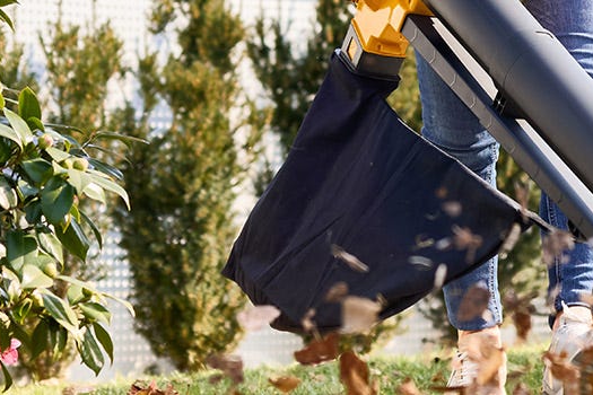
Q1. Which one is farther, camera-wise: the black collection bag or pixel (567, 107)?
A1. Between the black collection bag and pixel (567, 107), the one lying at greater depth is the black collection bag.

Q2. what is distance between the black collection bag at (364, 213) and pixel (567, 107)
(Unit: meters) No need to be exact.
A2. The 3D distance between the black collection bag at (364, 213) and pixel (567, 107) comes to 0.6 m.

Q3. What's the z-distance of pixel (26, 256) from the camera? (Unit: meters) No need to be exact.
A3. Seen from the camera, pixel (26, 256) lies at a depth of 3.3 m.

